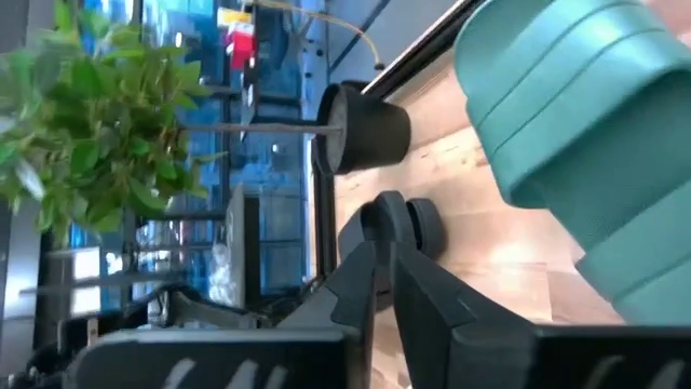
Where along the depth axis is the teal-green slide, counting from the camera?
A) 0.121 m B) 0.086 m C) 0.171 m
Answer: C
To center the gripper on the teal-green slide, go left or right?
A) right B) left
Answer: A
